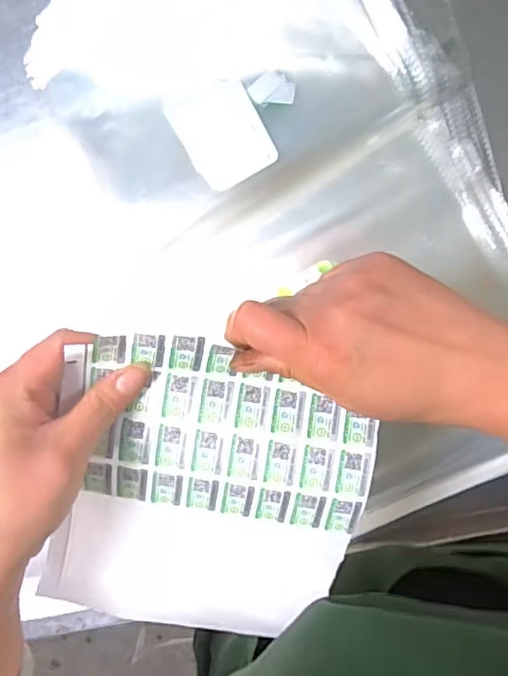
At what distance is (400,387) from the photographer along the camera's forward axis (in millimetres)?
271

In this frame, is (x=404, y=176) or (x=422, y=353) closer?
(x=422, y=353)

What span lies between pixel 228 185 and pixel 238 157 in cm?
2.3

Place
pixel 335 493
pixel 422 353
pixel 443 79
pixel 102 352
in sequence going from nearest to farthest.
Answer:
pixel 422 353 → pixel 102 352 → pixel 335 493 → pixel 443 79

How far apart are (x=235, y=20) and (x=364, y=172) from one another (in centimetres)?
15.8

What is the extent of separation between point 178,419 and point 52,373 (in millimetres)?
72

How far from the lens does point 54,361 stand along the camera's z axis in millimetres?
299

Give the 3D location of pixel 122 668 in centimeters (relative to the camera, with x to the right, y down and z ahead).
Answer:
(-31.0, 77.6, 142.7)

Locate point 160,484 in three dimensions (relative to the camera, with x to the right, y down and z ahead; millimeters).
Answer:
(-53, 82, 337)

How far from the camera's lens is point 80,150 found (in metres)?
0.500

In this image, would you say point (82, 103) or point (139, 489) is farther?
point (82, 103)

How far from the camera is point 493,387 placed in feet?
0.893

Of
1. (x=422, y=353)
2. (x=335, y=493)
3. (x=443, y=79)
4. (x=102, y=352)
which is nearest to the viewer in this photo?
(x=422, y=353)

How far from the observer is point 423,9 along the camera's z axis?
0.461 m

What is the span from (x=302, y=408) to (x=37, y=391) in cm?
14.0

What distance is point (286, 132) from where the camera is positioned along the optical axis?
465mm

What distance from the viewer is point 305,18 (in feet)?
1.467

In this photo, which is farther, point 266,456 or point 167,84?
point 167,84

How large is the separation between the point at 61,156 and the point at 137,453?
0.301 metres

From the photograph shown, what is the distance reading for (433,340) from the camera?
10.82 inches

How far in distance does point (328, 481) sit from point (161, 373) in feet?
0.361

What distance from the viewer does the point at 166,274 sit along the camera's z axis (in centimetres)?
48.9

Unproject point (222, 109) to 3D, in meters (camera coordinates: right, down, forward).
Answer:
(-0.026, -0.185, 0.472)
